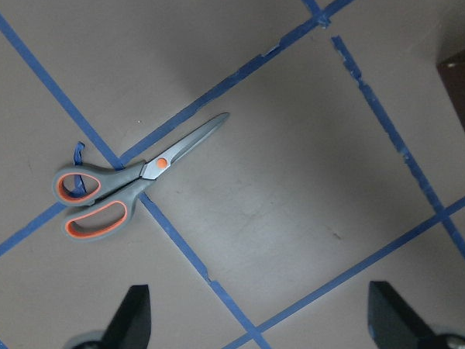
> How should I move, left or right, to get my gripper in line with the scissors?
left
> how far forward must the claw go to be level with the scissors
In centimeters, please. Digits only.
17
